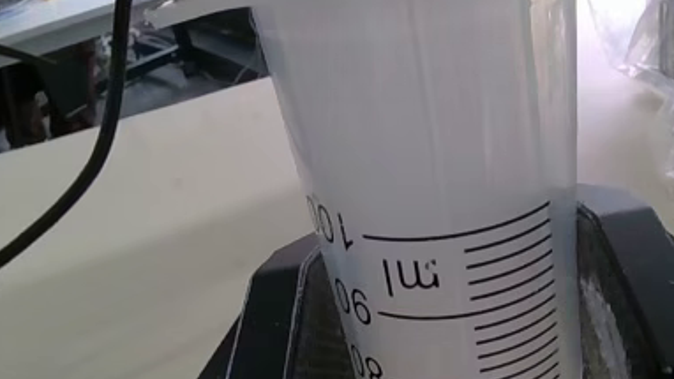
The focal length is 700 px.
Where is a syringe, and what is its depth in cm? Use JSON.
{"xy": [433, 226], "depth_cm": 7.6}
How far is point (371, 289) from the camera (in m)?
0.081
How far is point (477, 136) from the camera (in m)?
0.073
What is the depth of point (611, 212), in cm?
8.2
